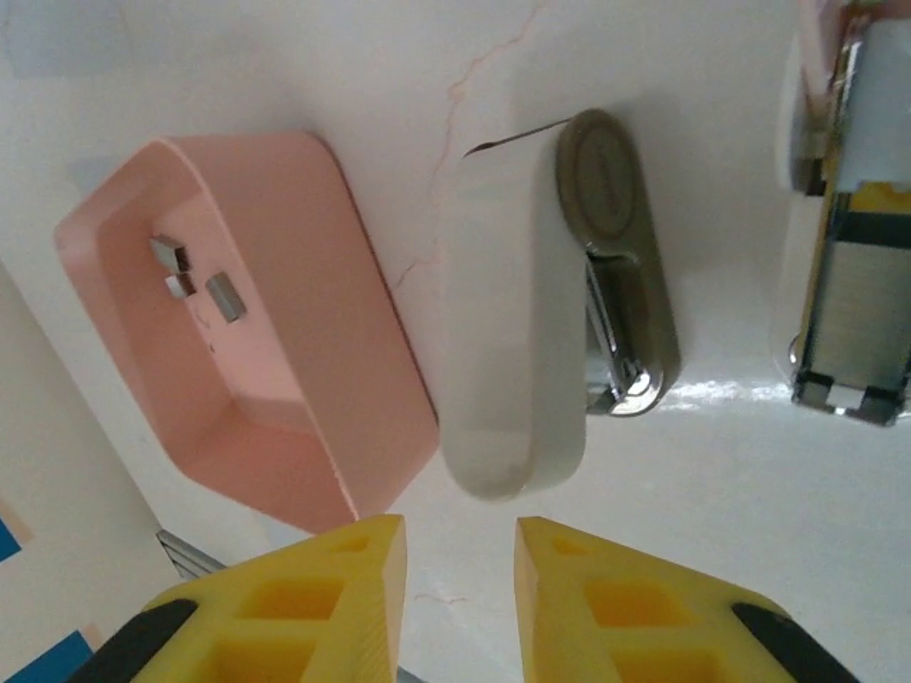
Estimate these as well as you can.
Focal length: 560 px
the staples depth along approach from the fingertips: 6.1in.
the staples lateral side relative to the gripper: Left.
